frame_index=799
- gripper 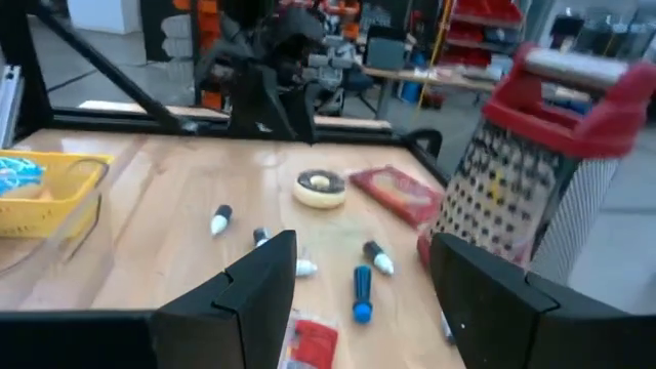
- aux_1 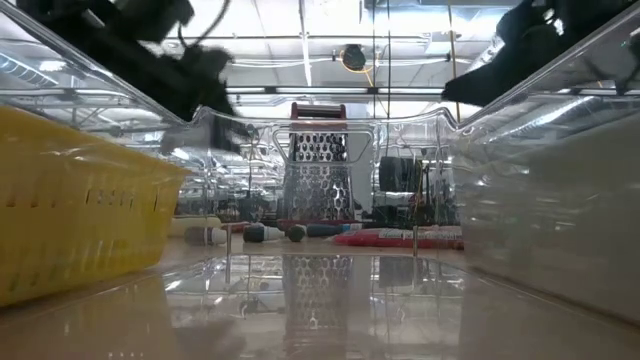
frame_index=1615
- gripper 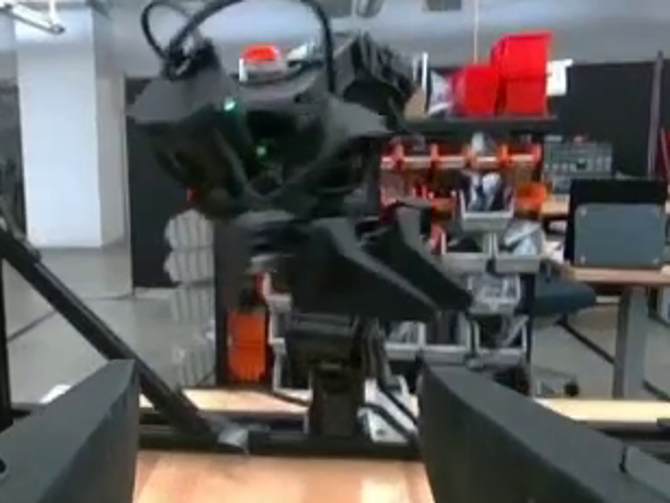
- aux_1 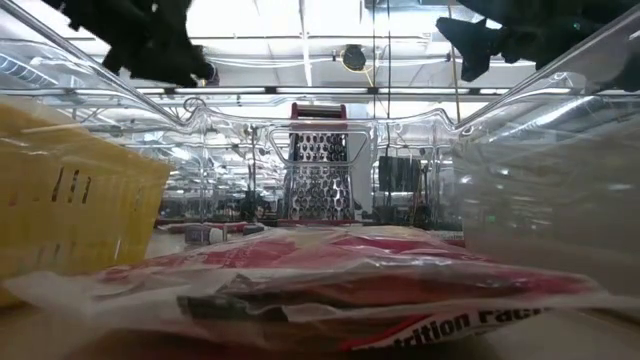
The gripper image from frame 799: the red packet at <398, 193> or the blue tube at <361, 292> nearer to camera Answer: The blue tube
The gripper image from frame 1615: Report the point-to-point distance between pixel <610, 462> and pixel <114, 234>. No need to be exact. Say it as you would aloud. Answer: Five hundred twenty-two centimetres
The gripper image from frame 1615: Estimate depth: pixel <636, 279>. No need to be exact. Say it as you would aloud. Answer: Two hundred twenty-one centimetres
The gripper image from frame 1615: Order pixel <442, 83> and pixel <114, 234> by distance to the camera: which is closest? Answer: Pixel <442, 83>
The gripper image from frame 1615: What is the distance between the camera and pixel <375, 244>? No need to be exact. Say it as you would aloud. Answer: Forty-six centimetres
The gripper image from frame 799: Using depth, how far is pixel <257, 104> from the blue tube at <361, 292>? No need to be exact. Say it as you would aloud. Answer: Twenty-three centimetres
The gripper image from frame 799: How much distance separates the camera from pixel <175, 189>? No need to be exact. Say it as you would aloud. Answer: Forty-eight centimetres
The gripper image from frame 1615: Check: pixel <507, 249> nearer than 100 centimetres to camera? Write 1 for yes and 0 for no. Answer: 0
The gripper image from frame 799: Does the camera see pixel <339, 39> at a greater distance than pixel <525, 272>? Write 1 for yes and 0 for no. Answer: 1
